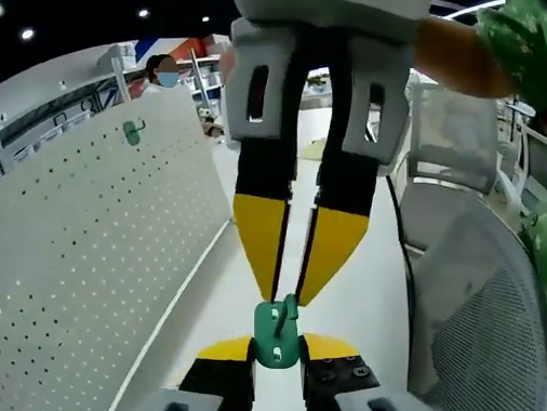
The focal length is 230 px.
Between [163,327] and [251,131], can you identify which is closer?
[251,131]

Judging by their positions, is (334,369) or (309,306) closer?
(334,369)

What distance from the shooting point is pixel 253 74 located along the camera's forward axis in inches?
3.33

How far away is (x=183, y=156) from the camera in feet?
1.46

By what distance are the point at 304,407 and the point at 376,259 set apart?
28.3cm

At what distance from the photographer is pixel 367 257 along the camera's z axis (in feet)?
1.29

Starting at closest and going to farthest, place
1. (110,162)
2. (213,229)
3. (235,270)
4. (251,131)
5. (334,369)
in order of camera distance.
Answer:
(334,369)
(251,131)
(110,162)
(235,270)
(213,229)

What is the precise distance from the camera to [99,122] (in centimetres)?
25.8

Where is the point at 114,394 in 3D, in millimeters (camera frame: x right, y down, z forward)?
(-274, 307, 210)

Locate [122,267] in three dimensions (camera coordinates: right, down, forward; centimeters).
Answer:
(-24.2, 9.3, 29.8)

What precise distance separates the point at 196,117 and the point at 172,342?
1.536 ft

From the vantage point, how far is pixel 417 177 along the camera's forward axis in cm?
103.7

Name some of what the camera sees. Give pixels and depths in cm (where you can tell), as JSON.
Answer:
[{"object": "white perforated mounting plate", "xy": [83, 289], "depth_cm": 22.4}, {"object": "white table", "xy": [245, 289], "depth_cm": 39.7}, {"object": "small green hook", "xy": [276, 334], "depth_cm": 10.4}, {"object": "grey mesh chair", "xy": [472, 332]}]

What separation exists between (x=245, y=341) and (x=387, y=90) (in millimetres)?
128

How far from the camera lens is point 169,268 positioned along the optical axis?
0.40 metres

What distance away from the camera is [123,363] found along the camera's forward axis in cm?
25.4

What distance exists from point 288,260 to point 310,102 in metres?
3.09

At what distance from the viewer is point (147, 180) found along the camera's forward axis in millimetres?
357
